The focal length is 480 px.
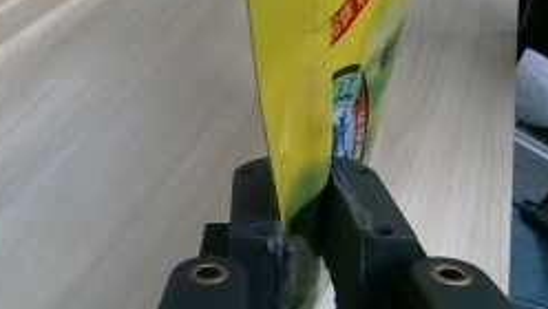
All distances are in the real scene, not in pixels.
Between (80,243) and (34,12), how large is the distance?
117 mm

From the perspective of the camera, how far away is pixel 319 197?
9.2cm

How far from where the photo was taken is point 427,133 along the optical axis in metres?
0.254

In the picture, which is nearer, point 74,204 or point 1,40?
point 74,204

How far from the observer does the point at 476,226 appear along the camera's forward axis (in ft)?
0.739

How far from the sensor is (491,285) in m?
0.068

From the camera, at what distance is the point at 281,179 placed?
3.27 inches

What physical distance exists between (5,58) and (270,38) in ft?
0.542

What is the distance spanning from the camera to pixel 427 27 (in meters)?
0.321

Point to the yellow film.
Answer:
(310,69)

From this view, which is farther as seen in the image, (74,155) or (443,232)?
(443,232)

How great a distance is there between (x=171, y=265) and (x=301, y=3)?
119mm

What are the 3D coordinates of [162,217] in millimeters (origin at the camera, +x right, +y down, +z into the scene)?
(-41, 23, 174)

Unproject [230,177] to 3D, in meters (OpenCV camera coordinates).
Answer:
(-0.018, 0.010, 0.195)

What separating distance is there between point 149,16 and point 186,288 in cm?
19.6

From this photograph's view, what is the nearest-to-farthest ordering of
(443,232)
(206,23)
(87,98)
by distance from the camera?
1. (87,98)
2. (443,232)
3. (206,23)

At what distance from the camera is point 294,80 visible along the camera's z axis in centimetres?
7.5

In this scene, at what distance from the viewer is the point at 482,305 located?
6.4cm
